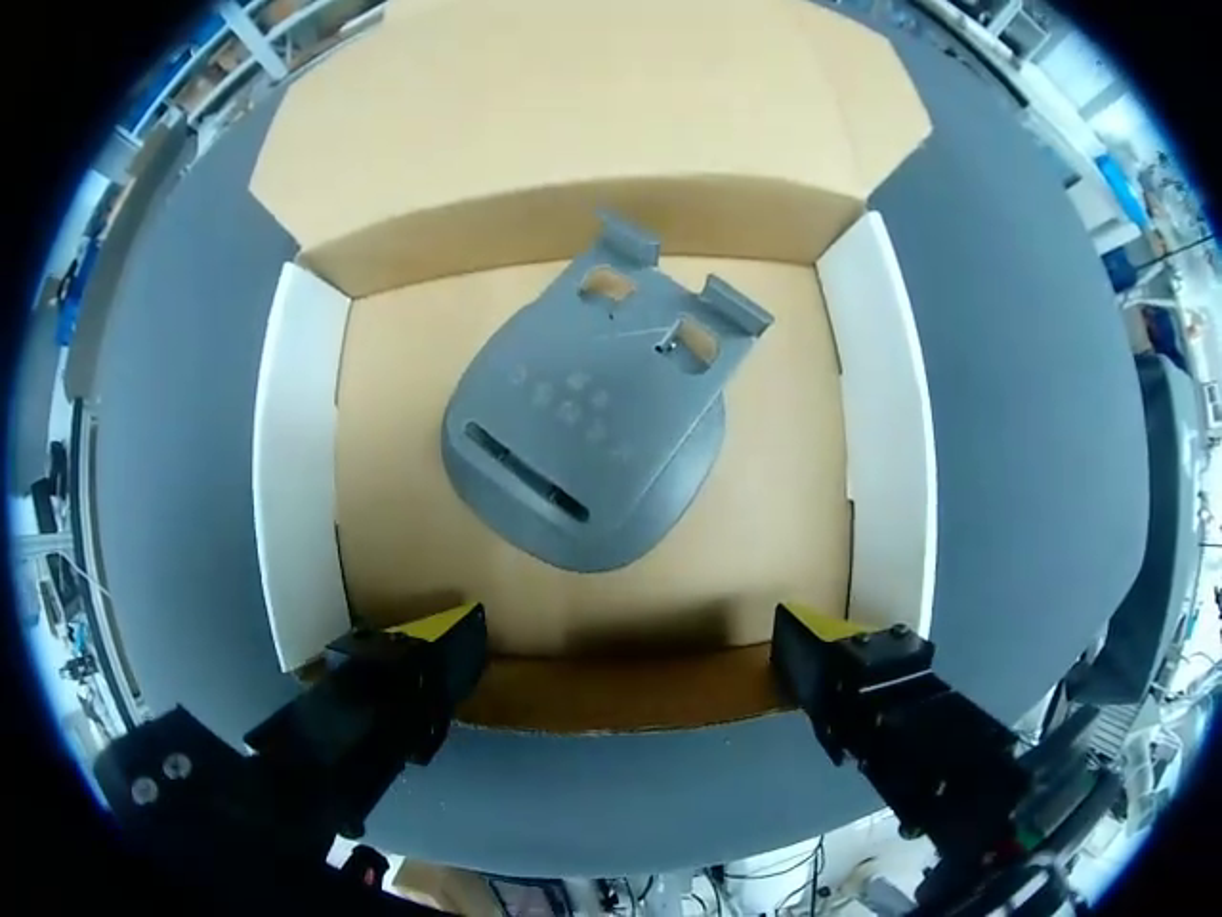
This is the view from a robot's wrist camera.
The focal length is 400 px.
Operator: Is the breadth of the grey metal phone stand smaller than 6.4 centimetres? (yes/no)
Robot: no
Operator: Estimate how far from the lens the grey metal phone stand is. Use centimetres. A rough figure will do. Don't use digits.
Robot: eleven centimetres
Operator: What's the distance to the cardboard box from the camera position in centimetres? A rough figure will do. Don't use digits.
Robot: eleven centimetres
